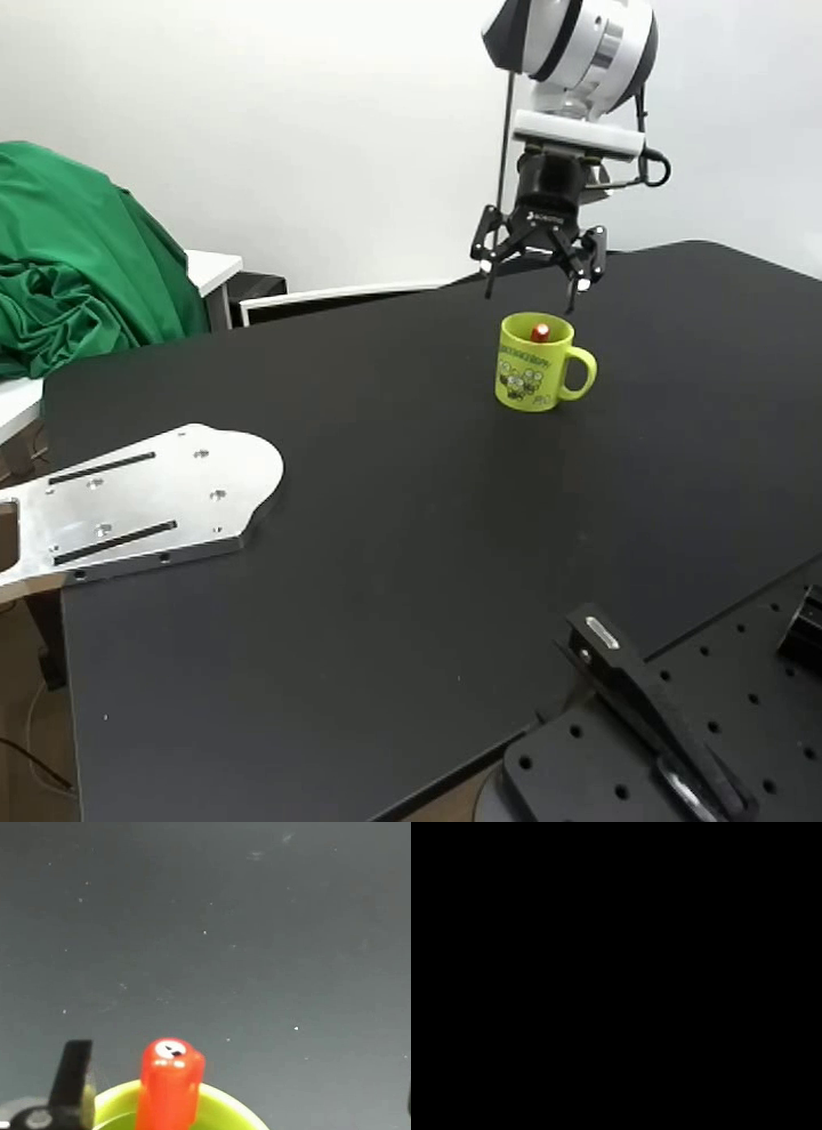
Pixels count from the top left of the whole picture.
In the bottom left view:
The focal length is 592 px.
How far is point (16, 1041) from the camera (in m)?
0.301
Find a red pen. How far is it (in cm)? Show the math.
Location: (167, 1104)
Edges: (138, 1094), (197, 1103)
Apparent size = sqrt((197 - 138)**2 + (1103 - 1094)**2) = 60 px
Physical size ~ 1.9 cm
Depth = focal length * physical size / apparent size = 592 * 1.9 / 60 = 18.7 cm
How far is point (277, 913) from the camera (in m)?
0.355
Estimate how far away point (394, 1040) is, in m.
0.329
